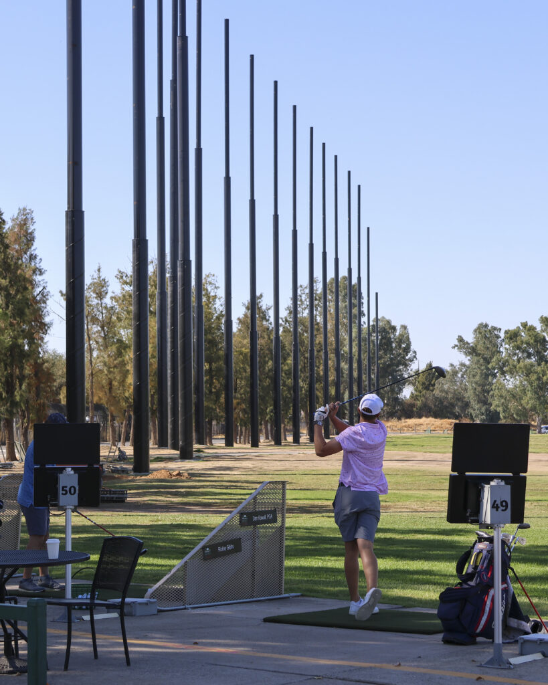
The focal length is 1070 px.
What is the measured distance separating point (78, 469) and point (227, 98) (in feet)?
161

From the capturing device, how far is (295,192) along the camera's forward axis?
70062 mm

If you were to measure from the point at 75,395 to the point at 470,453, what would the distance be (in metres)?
18.4

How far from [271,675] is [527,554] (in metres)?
9.61

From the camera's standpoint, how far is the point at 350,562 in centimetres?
971

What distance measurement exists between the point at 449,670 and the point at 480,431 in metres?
1.78

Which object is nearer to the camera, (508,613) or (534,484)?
(508,613)

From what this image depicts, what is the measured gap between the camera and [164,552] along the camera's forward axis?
52.0 feet

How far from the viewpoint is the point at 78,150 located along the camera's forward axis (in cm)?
2484

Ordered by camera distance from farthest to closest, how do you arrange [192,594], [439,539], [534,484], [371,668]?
[534,484]
[439,539]
[192,594]
[371,668]

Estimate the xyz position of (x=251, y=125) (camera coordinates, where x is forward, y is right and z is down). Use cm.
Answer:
(6156, -131, -1253)

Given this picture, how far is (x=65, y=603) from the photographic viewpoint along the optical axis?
7.82 meters

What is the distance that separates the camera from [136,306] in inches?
1409

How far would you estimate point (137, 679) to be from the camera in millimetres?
7172

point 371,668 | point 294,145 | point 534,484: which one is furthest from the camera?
point 294,145

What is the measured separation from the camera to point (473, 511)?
8.05m

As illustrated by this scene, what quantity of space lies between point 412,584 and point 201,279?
4623 centimetres

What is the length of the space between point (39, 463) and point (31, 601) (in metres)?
3.74

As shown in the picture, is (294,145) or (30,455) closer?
(30,455)

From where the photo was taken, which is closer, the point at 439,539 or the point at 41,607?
the point at 41,607

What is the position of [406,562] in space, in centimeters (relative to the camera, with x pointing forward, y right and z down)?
(1471, 183, 304)

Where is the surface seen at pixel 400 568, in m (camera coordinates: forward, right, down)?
(14.09, 1.67, 2.99)

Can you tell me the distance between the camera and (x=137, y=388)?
35906 mm
